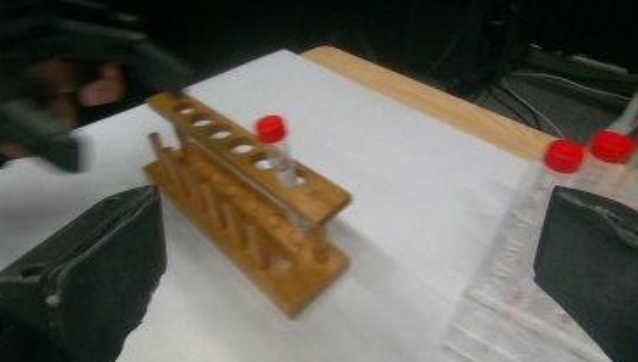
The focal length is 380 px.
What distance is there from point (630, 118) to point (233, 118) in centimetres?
157.4

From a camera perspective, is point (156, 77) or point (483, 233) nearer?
point (156, 77)

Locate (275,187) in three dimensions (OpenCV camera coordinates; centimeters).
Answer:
(-3.2, 0.5, 27.5)

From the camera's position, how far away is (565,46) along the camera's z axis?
1925 mm

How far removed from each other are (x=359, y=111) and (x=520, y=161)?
0.201m

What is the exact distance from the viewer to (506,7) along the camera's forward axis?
149.9 centimetres

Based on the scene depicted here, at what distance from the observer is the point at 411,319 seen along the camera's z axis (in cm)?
28.8

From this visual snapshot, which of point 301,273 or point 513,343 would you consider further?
point 301,273

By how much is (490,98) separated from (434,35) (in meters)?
0.409

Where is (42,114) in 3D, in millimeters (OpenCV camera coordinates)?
(-134, -32, 179)

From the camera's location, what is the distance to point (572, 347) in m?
0.199

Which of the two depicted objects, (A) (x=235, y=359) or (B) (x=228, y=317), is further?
(B) (x=228, y=317)

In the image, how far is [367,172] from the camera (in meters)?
0.414

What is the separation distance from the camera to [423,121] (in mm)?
482

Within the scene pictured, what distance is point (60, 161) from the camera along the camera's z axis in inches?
6.86

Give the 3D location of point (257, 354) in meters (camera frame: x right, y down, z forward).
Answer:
(-0.044, 0.124, 0.271)

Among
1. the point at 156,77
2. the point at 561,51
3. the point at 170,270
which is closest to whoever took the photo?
the point at 156,77

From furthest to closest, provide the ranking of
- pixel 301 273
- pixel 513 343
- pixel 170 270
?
pixel 170 270, pixel 301 273, pixel 513 343

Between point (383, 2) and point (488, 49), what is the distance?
1.606ft

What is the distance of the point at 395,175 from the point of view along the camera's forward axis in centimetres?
40.8

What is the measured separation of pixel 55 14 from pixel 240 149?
0.251 meters

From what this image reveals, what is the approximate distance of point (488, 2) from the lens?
1413 millimetres

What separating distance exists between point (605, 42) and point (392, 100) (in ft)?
6.131
